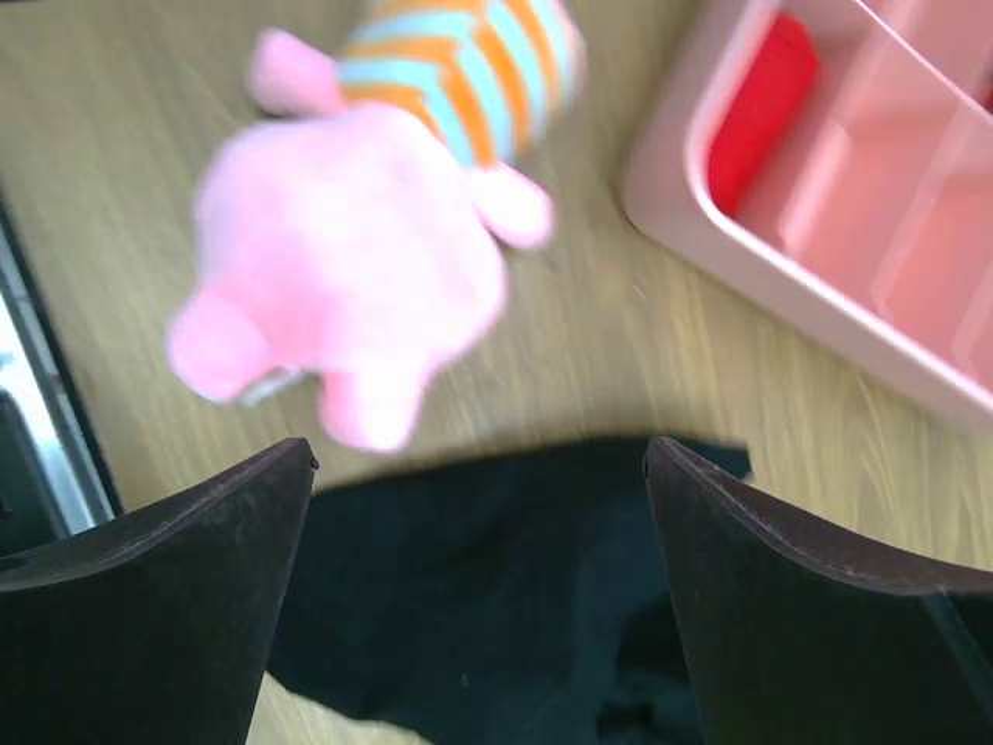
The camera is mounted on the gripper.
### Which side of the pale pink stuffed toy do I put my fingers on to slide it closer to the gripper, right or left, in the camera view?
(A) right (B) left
B

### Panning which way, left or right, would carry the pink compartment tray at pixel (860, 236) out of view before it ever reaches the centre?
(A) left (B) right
A

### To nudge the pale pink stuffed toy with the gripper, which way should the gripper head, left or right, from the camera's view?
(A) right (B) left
B

